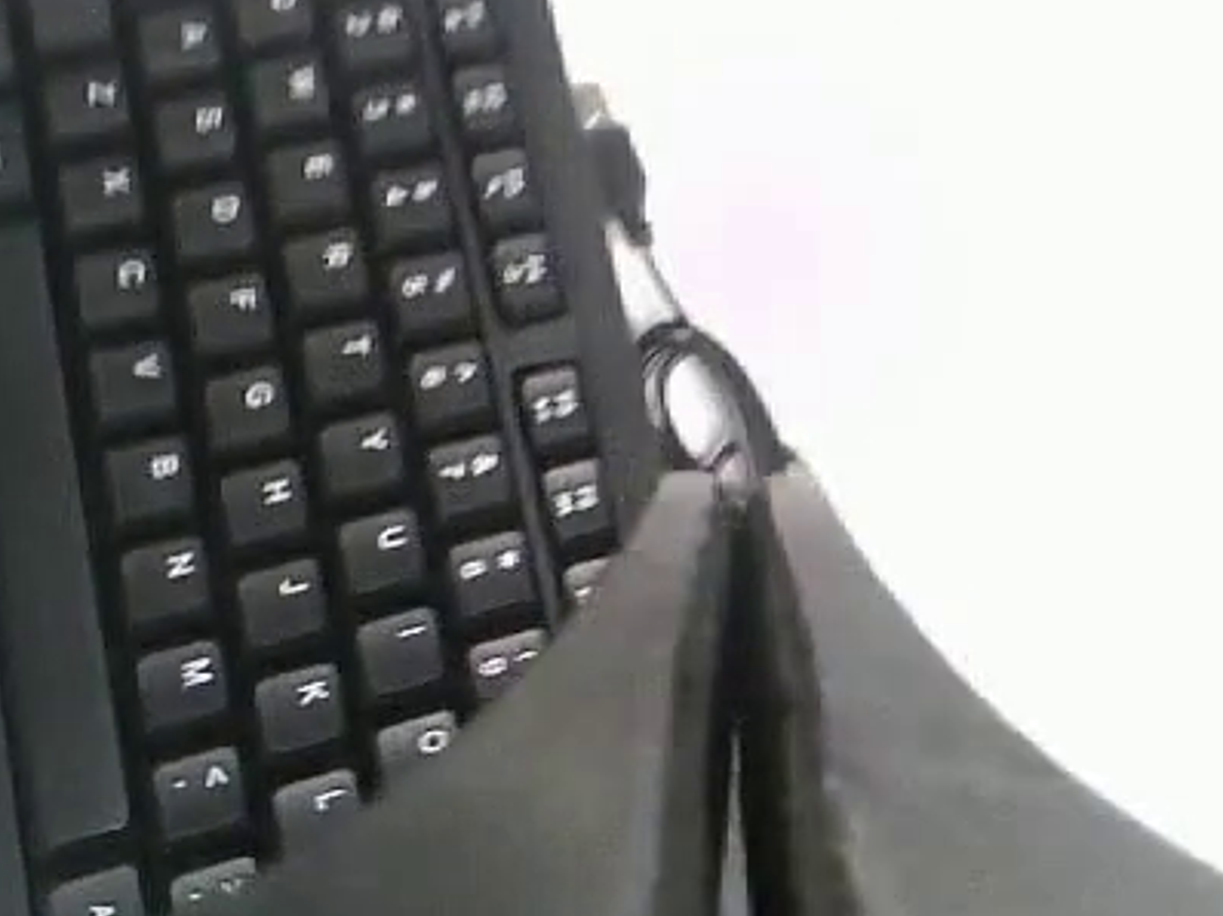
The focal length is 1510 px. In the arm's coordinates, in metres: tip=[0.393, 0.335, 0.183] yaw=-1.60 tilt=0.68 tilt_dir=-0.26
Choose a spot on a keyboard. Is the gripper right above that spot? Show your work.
Keyboard: at (253, 441)
Going straight down, the gripper lands at: (521, 695)
Error right in the image ≈ -0.055 m
Error up in the image ≈ 0.046 m
Image right, in the arm's axes = (cos(yaw), sin(yaw)) = (cos(-1.60), sin(-1.60)) = (-0.029, -1.000)
Image up, in the arm's axes = (-sin(yaw), cos(yaw)) = (1.000, -0.029)
Move = error right × image right + error up × image up = -0.055 × (-0.029, -1.000) + 0.046 × (1.000, -0.029) = (0.048, 0.054) m
New position = tip + move = (0.393, 0.335) + (0.048, 0.054) = (0.441, 0.389) m
Length of the move = √(0.048² + 0.054²) = 0.072 m
Lined up (within 0.02 m)? 0.072 ≥ 0.02, so no
